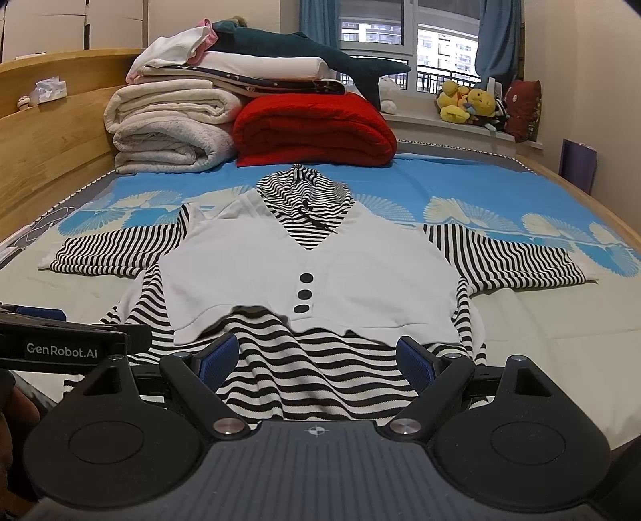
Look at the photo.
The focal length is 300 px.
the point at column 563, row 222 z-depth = 0.68m.
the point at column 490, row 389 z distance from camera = 0.08m.
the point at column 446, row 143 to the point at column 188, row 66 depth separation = 0.49m.
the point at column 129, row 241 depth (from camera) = 0.55m.
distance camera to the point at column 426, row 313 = 0.38m.
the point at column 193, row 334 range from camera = 0.35m.
